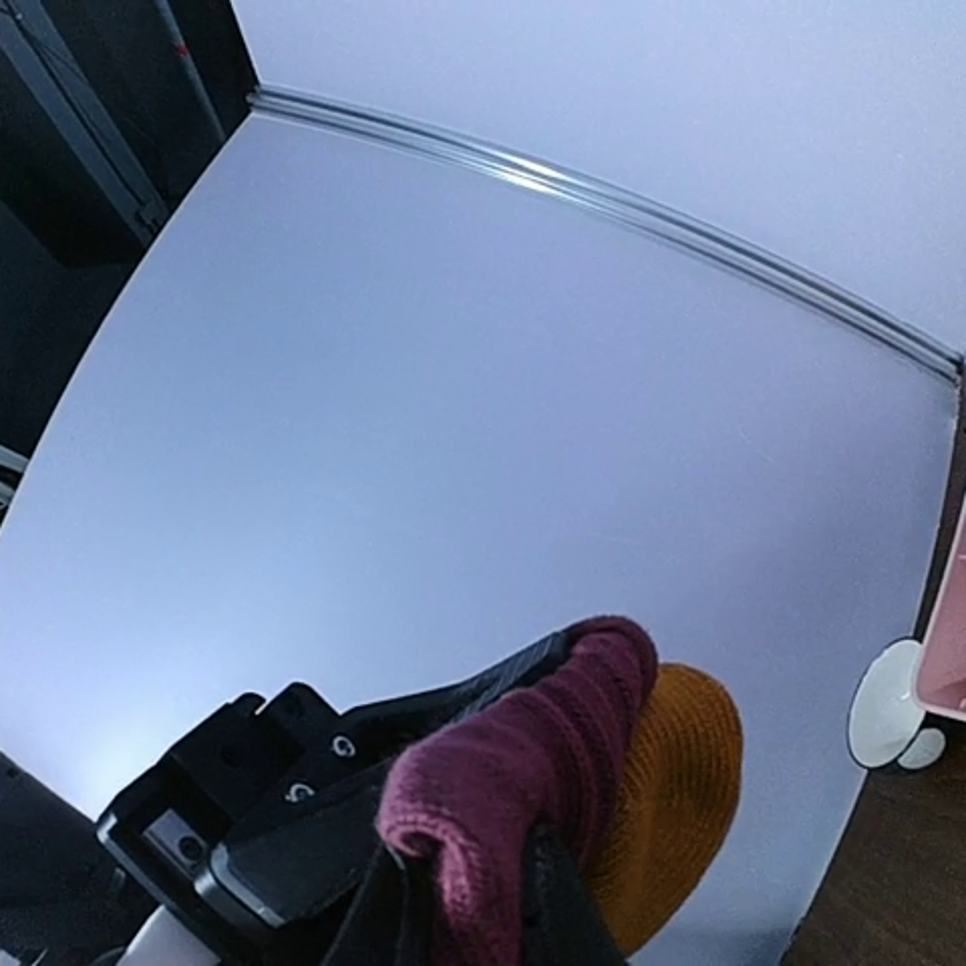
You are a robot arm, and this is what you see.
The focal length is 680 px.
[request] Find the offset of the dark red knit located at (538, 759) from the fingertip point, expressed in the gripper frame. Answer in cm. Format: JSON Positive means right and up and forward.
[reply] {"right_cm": 0.8, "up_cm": 1.7, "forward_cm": 0.2}
